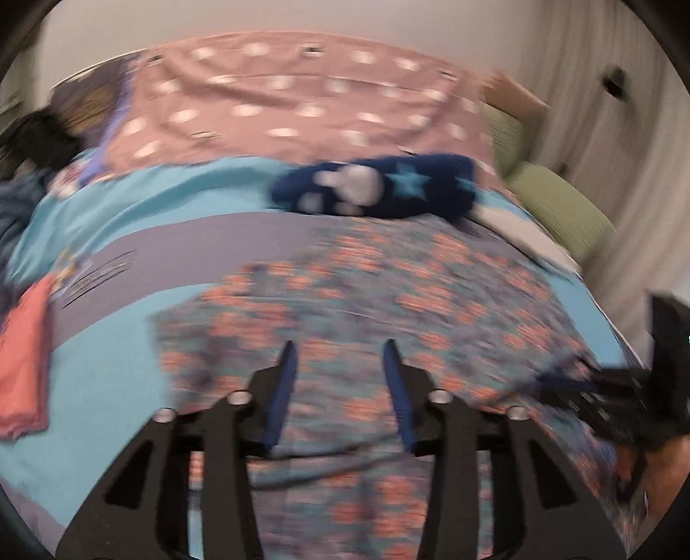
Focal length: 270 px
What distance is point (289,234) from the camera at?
302 mm.
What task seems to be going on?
Grippers seem to be handling a piece of clothing laid out on a bed, perhaps to fold or straighten it.
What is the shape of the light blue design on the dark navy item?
It is shaped like a star.
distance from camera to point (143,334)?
179 mm.
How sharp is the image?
The image is rather blurry, with the fabric and the background looking soft and smeared.
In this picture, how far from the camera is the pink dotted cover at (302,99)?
698 mm.
